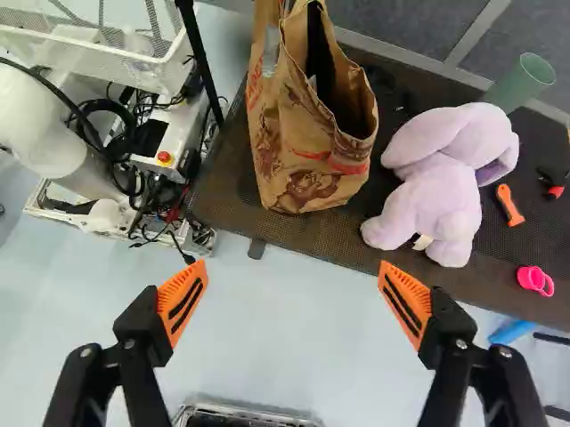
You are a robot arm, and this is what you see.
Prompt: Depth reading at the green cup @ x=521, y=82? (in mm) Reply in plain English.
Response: The depth is 447 mm.

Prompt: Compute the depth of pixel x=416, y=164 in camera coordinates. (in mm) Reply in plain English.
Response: Its depth is about 402 mm.

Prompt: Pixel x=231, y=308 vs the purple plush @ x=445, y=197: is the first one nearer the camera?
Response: No.

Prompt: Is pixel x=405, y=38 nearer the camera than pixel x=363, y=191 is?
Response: No.

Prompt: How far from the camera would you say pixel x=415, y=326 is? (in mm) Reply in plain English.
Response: It's about 126 mm away.

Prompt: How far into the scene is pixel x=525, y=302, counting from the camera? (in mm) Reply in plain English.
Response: Depth: 464 mm.

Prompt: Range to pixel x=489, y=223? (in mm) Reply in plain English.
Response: Close to 513 mm.

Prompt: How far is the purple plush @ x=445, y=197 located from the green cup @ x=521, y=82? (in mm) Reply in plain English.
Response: The distance is about 381 mm.

